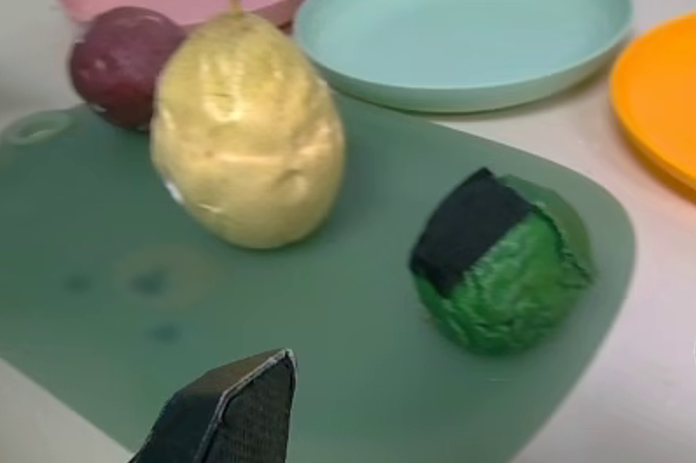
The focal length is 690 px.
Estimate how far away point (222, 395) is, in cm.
7.6
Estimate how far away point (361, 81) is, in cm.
34.7
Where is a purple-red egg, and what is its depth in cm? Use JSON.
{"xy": [121, 51], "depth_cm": 31.6}
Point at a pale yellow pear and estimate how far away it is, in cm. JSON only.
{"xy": [247, 126], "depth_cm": 23.0}
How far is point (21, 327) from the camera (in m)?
0.264
